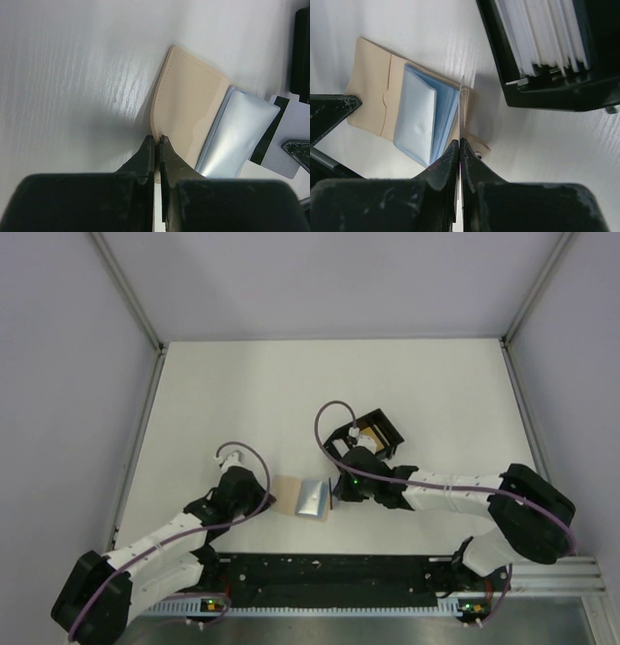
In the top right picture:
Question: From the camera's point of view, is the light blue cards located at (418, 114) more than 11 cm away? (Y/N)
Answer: Y.

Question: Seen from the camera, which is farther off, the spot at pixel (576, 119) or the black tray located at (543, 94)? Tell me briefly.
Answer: Probably the spot at pixel (576, 119).

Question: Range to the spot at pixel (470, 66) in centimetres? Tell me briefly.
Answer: It's 16.1 cm away.

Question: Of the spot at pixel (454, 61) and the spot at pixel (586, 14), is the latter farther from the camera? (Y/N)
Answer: N.

